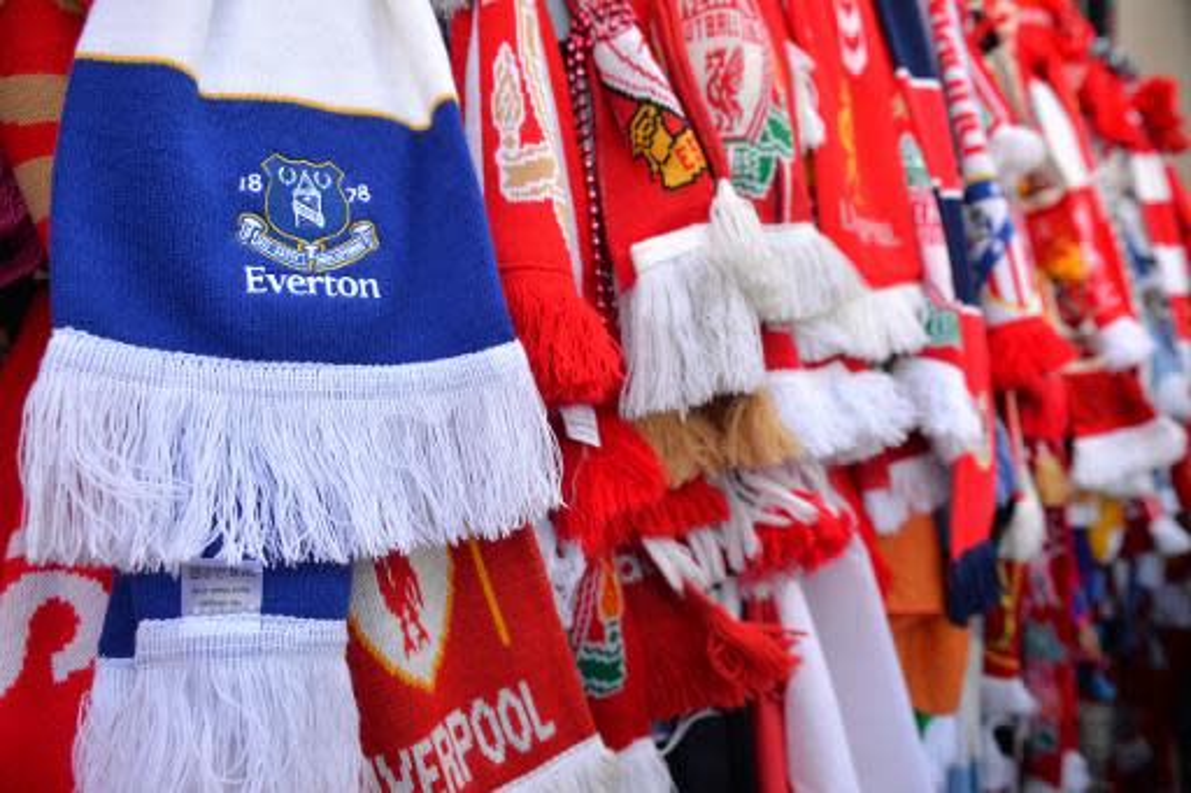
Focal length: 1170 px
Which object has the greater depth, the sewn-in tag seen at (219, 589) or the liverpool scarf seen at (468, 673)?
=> liverpool scarf
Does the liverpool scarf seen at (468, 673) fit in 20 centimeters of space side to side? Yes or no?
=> Yes
